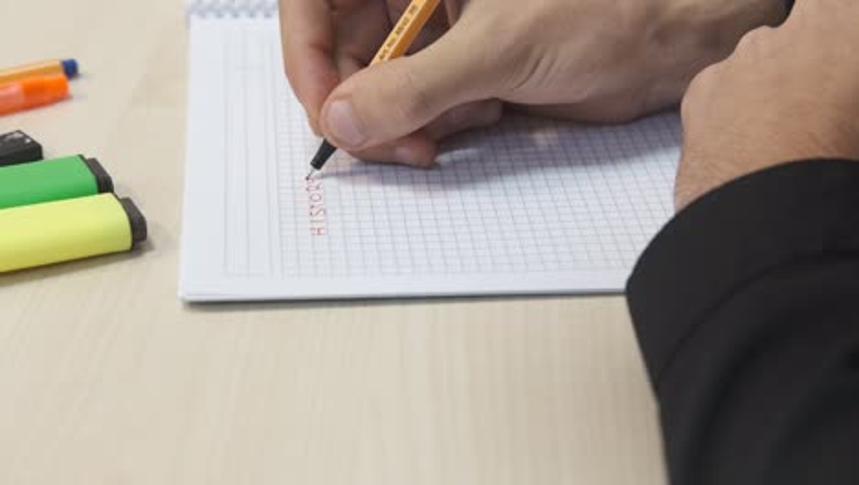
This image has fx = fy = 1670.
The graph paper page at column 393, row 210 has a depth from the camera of 28.6 inches.
